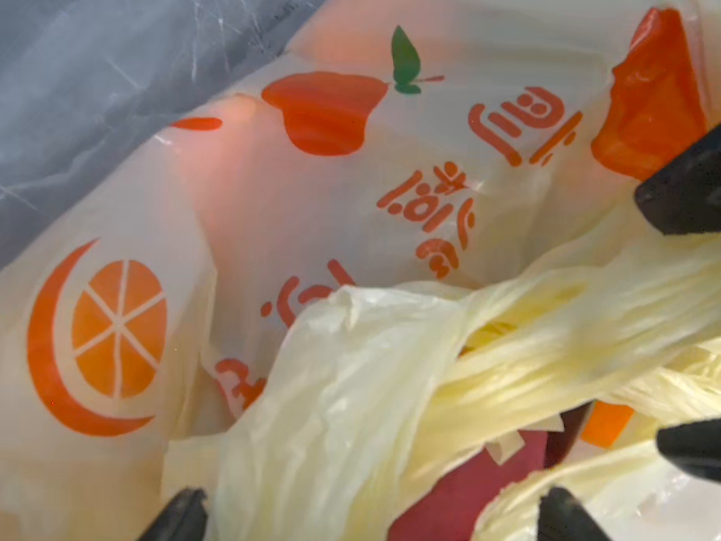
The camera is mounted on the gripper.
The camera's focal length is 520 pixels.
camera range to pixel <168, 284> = 5.8 in.
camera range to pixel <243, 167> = 6.5 in.
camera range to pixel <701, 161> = 3.9 in.
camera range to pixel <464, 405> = 4.5 in.
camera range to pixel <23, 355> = 5.5 in.
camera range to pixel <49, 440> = 5.3 in.
